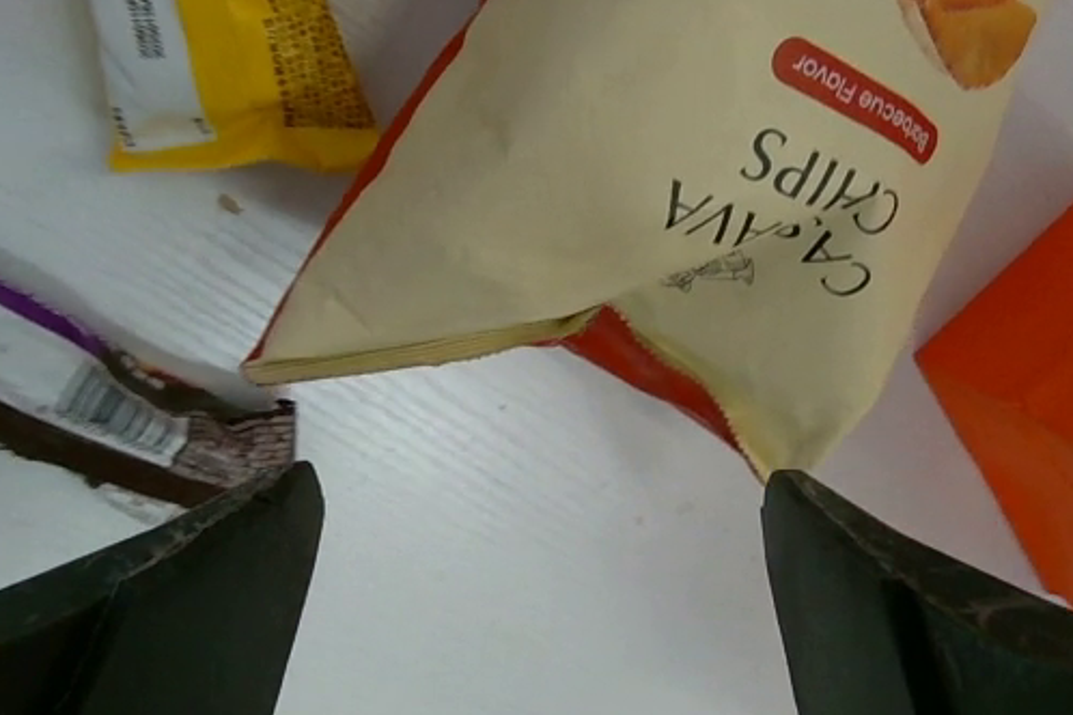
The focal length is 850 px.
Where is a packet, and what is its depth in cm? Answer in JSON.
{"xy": [697, 151], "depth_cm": 16.8}
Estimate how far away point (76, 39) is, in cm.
20.3
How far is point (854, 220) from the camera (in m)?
0.187
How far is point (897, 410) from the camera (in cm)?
35.8
